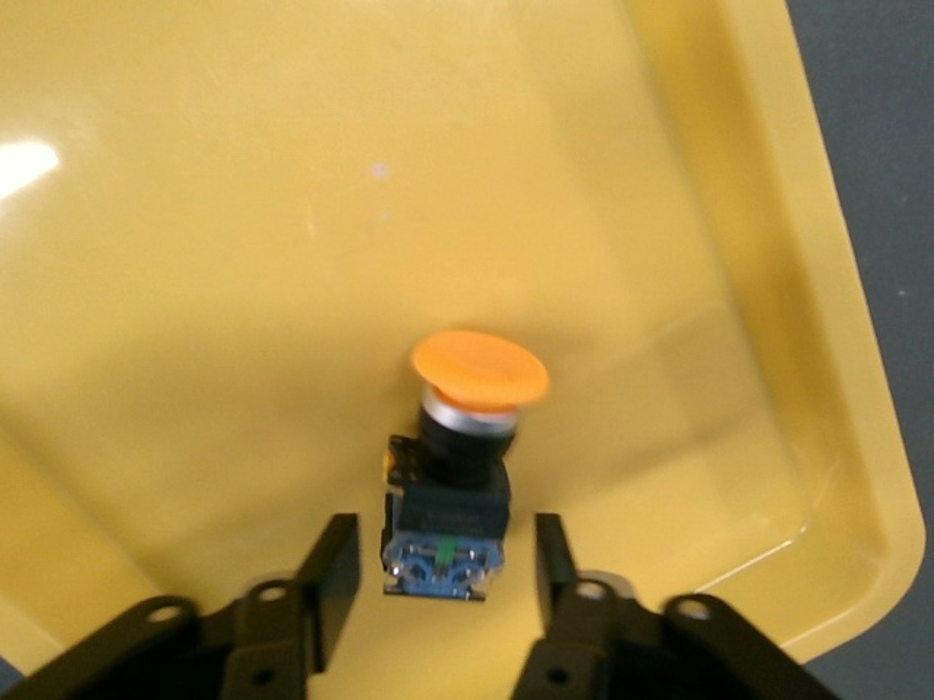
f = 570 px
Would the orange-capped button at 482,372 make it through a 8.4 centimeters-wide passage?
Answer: yep
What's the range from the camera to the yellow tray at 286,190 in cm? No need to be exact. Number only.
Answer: 16
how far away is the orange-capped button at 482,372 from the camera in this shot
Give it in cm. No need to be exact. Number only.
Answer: 15
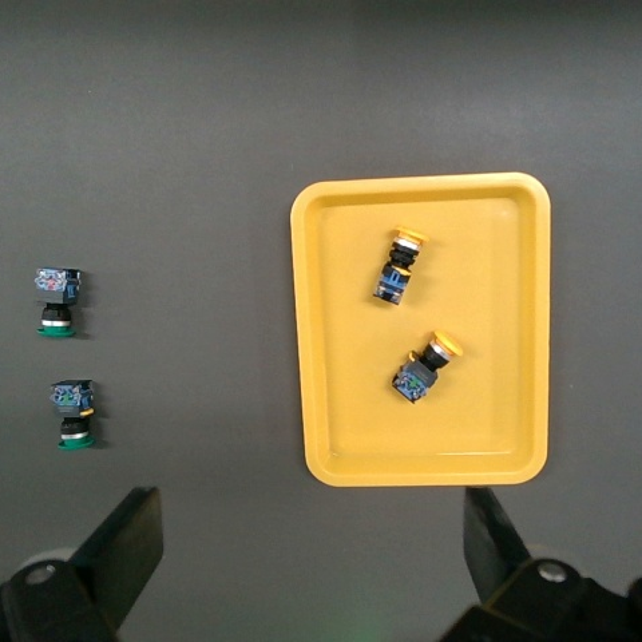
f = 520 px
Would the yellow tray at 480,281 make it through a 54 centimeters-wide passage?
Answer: yep
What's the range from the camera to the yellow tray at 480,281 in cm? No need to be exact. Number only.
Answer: 56
